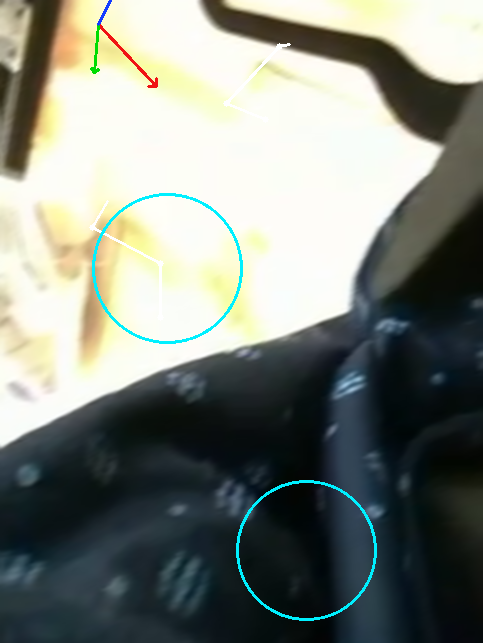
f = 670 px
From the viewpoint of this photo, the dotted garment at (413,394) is 9.1cm away.
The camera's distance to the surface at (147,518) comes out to 8.4cm.
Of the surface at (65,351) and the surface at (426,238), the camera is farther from the surface at (65,351).
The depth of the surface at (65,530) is 8.3cm.
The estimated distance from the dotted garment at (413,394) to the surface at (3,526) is 5.6cm.
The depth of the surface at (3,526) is 8.1cm.
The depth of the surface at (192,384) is 9.4cm.
